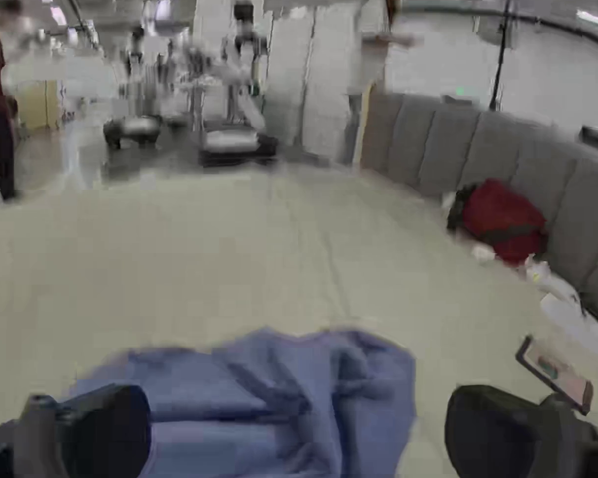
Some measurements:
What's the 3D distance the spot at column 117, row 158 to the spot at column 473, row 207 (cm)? 353.6
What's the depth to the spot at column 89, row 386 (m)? 0.207
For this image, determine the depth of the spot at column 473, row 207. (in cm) 66.9
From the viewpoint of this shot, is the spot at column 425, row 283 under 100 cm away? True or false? true
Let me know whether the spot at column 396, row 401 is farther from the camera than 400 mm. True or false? false
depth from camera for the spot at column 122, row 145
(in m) 2.900
